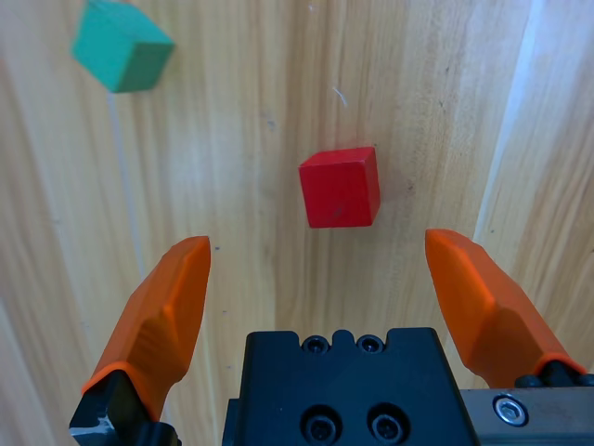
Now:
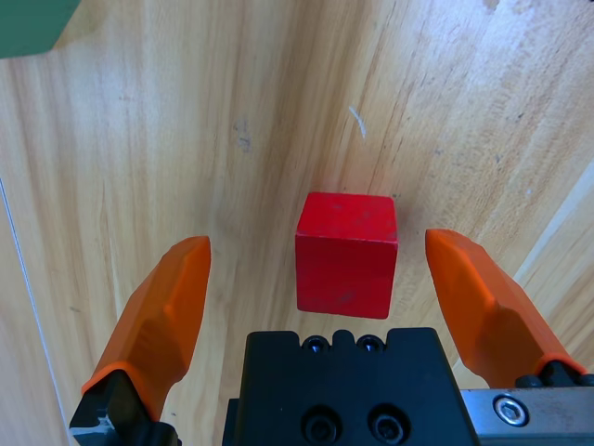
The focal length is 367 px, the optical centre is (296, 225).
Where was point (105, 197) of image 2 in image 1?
[186, 182]
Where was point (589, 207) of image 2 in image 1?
[522, 128]
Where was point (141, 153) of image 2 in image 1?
[207, 145]
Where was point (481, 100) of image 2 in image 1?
[417, 64]
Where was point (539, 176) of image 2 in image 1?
[475, 110]
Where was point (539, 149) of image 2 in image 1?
[468, 90]
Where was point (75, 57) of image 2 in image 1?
[167, 89]
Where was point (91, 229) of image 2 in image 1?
[178, 208]
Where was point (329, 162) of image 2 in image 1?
[326, 128]
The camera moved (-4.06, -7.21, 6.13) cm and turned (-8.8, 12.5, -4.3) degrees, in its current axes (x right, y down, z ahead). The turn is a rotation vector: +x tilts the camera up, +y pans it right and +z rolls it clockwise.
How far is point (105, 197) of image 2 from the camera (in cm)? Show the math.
Same point in image 1: (186, 182)
Lens distortion: small
Corrected for the turn = (186, 182) rotated by (8.8, -12.5, 4.3) degrees = (92, 103)
Disparity in y = 103 - 197 = -94 px
Pixels from centre = 103 - 225 = -122 px
Depth = (focal length × move down - pixels from centre × move ahead) / disparity = (367 × (-7.21) - (-122) × 6.13) / (-94) = (-2646.07 - (-747.86)) / (-94) = -1898.21 / (-94) = 20.2 cm
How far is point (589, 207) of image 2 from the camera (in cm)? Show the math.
Same point in image 1: (522, 128)
Lens distortion: small
Corrected for the turn = (522, 128) rotated by (8.8, -12.5, 4.3) degrees = (439, 92)
Disparity in x = 439 - 589 = -150 px
Pixels from centre = 439 - 296 = 143 px
Depth = (focal length × move right - pixels from centre × move ahead) / disparity = (367 × (-4.06) - 143 × 6.13) / (-150) = (-1490.02 - 876.59) / (-150) = -2366.61 / (-150) = 15.8 cm
